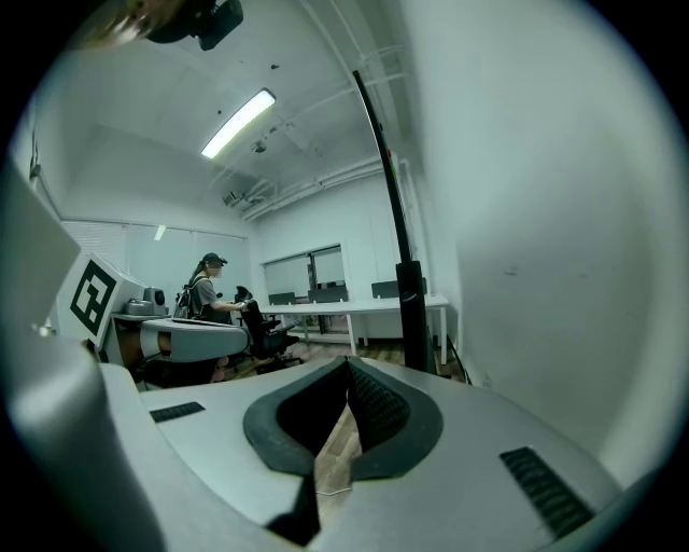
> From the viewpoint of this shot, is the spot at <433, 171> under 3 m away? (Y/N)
Y.
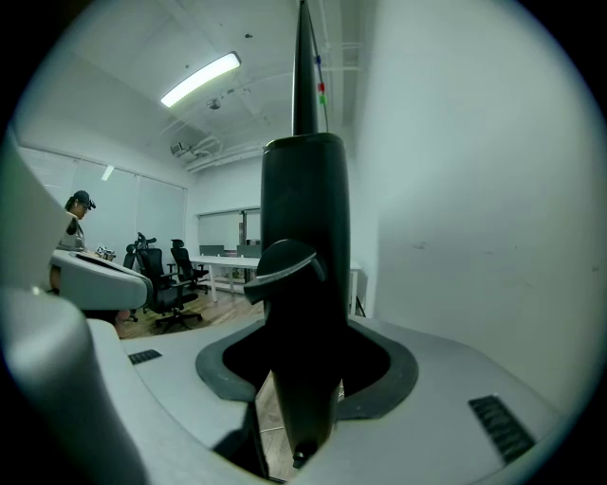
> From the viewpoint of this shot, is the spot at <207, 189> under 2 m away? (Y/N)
N.
